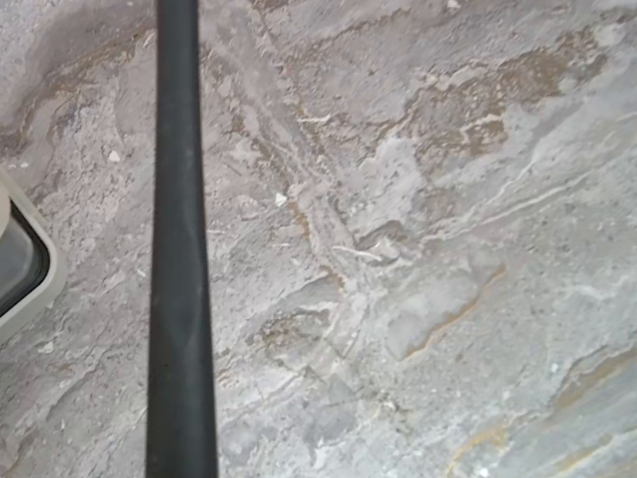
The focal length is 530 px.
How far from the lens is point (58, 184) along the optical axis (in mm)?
242

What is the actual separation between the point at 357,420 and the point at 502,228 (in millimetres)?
112

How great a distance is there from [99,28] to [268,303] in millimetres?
164

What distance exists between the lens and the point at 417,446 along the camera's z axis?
0.818 ft

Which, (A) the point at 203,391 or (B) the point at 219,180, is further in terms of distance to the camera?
(B) the point at 219,180

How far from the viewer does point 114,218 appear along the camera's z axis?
0.803 feet

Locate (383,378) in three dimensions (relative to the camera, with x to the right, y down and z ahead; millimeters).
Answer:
(26, 59, 254)

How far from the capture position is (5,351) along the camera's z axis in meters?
0.217

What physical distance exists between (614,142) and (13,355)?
1.010 ft

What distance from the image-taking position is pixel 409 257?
27.2 cm

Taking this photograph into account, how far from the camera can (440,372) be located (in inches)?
10.26

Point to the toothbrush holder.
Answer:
[3,223]

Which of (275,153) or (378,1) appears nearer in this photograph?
(275,153)

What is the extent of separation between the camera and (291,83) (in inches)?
11.17

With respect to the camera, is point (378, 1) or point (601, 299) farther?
point (378, 1)

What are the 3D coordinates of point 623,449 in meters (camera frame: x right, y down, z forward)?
(0.125, 0.085, 0.270)

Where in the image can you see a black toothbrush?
[177, 188]

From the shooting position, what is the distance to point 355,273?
0.867 feet

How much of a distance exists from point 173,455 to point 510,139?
25.8 centimetres
